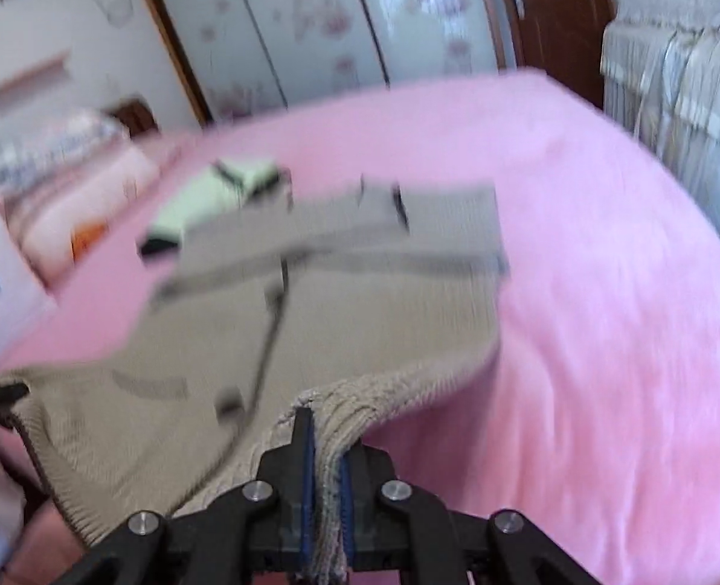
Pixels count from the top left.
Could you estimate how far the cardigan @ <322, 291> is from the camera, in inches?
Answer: The camera is 17.6in from the cardigan @ <322, 291>.
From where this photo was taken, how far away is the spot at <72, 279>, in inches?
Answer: Depth: 31.6in.
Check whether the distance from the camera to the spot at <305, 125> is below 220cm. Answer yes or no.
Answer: Yes.
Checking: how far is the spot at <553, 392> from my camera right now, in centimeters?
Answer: It's about 28.2cm away.
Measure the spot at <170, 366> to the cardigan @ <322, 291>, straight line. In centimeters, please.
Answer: Estimated: 21.0cm.
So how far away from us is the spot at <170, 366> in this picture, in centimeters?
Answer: Approximately 39.9cm.
